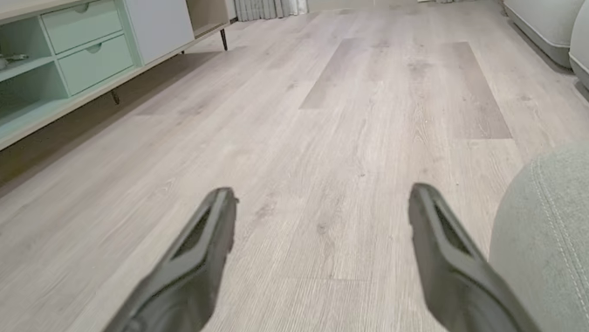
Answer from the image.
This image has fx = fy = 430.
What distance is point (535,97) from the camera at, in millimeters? 1449 mm.
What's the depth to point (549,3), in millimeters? 1615 mm.
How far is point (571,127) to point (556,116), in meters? 0.087 m.
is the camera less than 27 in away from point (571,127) No.
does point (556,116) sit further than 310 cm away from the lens No.
